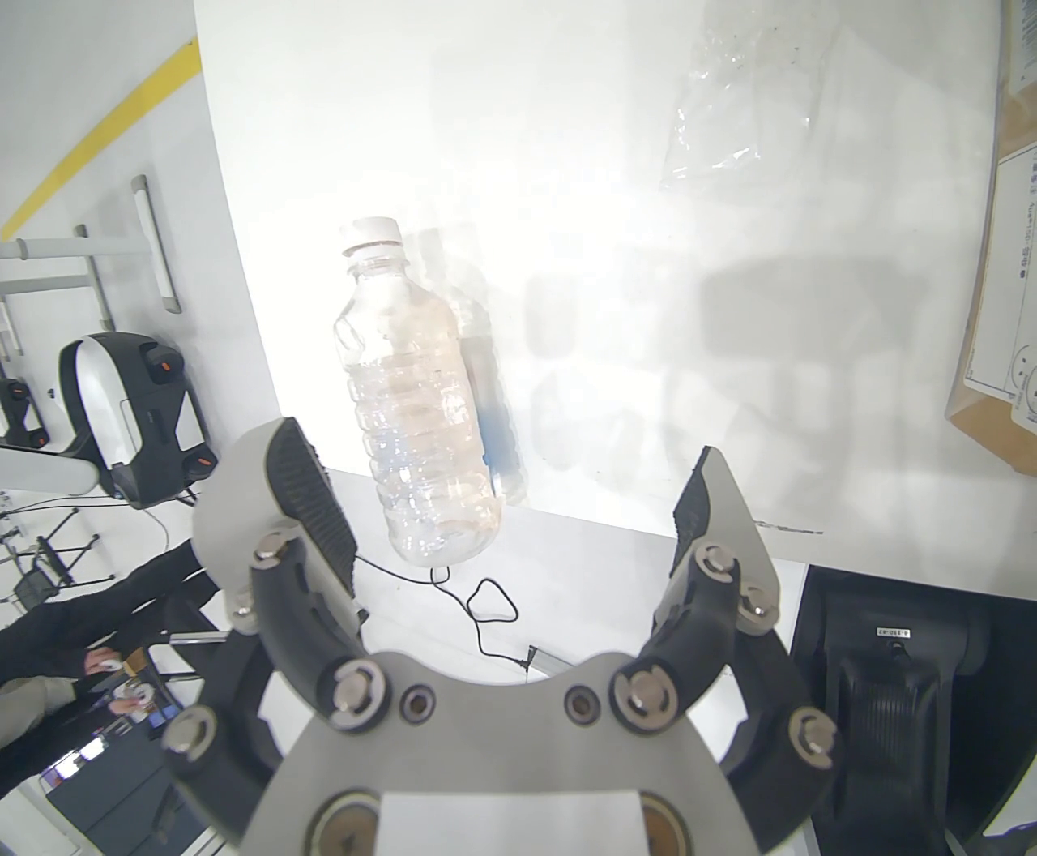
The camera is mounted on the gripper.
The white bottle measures 59 mm across.
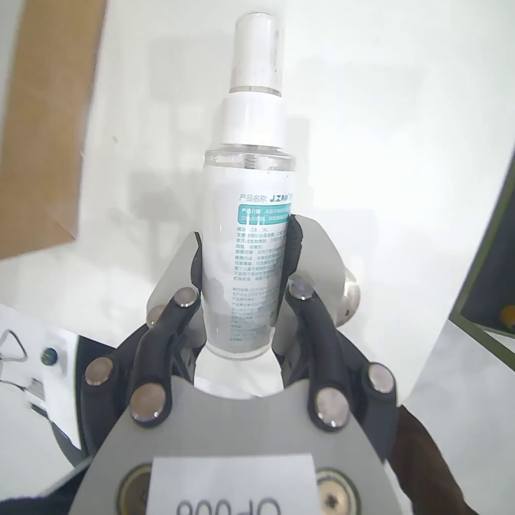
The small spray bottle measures 38 mm across.
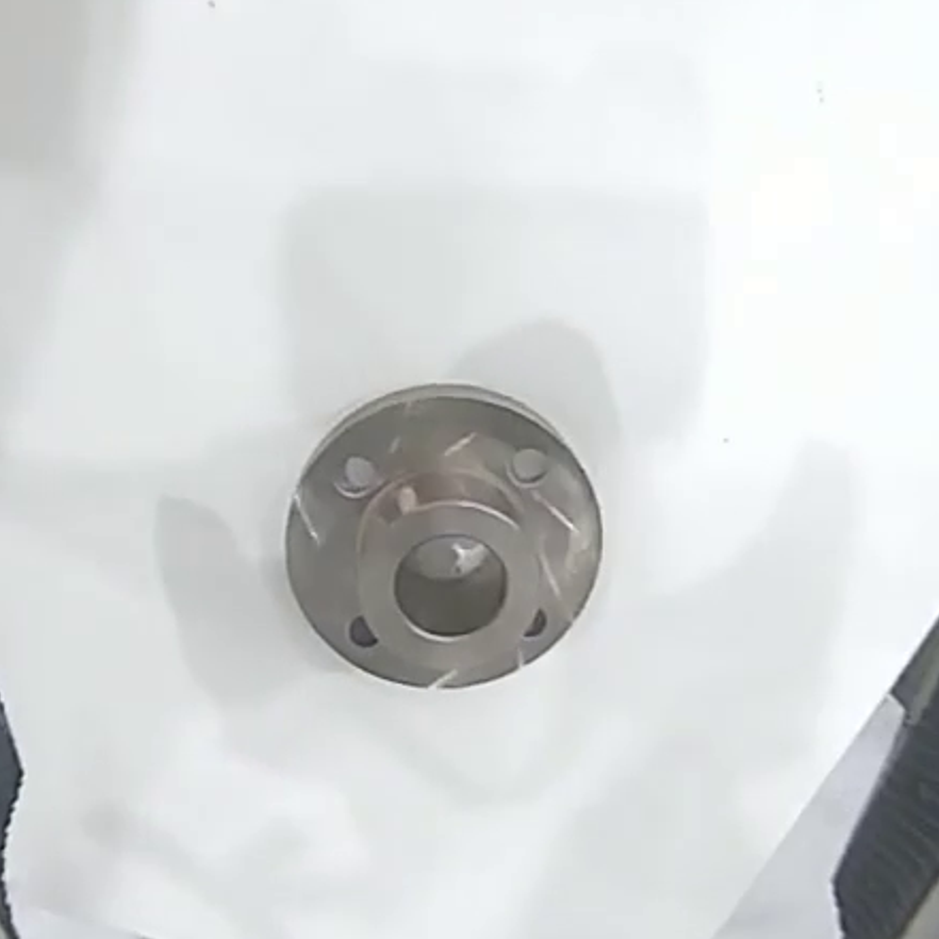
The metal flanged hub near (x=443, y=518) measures 55 mm across.
